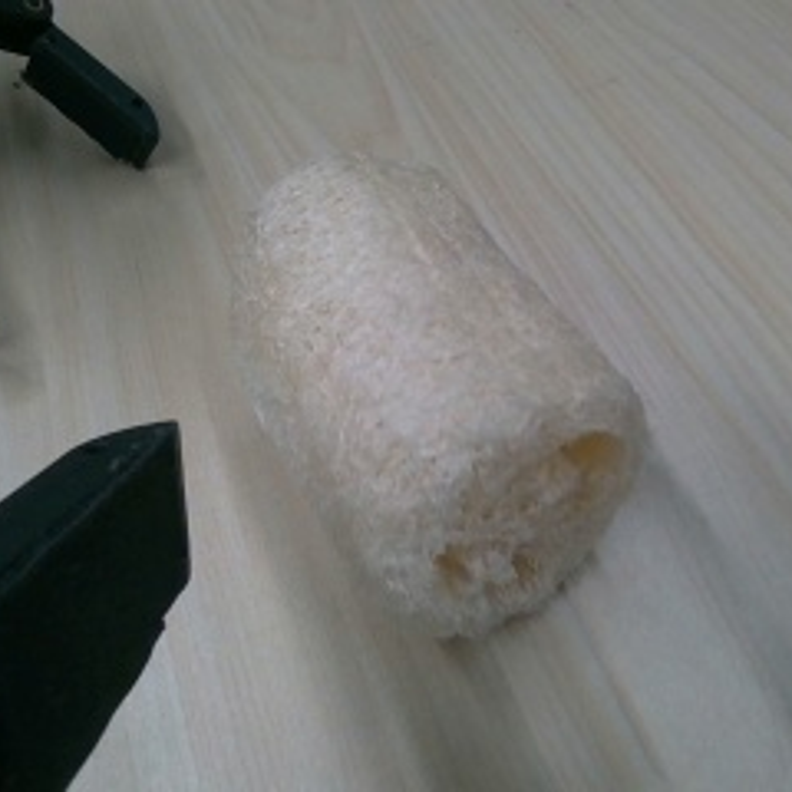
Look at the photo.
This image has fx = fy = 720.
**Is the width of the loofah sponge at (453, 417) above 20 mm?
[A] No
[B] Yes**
B

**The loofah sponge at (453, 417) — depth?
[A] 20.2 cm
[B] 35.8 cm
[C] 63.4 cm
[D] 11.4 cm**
D

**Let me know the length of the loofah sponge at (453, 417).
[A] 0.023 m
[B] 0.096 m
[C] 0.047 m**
B

